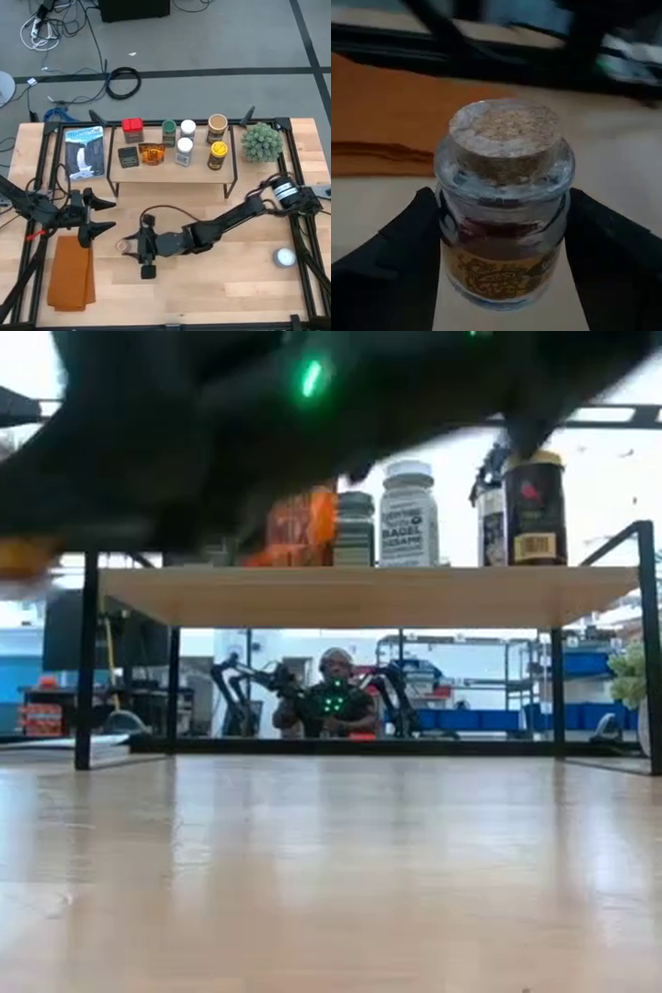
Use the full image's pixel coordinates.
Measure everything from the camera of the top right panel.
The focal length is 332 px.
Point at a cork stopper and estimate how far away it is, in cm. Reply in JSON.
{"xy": [506, 139], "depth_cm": 8.1}
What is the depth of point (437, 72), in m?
0.381
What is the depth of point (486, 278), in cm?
9.0
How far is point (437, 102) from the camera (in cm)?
31.8
